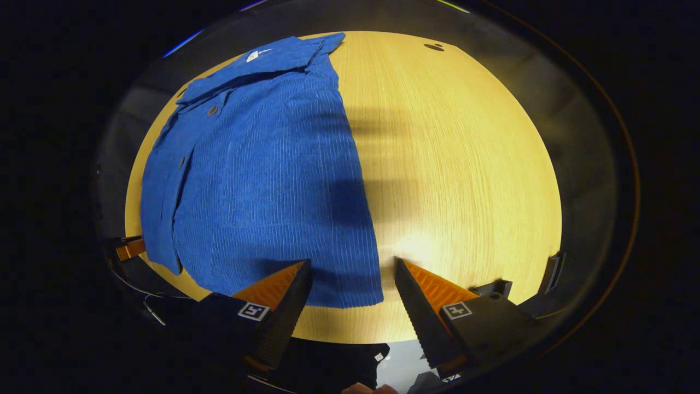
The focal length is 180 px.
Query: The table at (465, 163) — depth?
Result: Close to 0.149 meters.
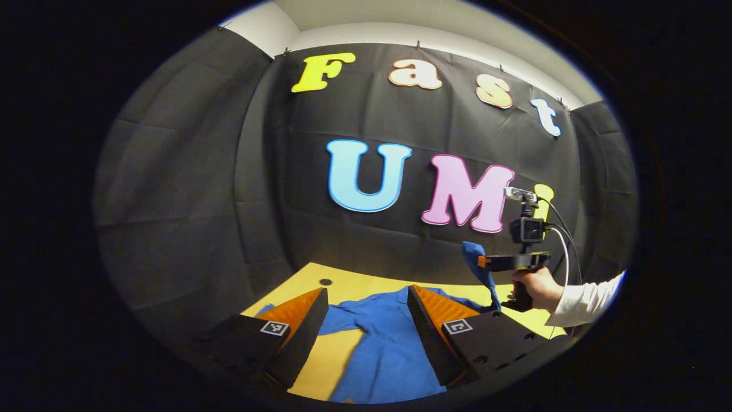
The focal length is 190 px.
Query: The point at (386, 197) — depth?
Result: Close to 0.718 meters.
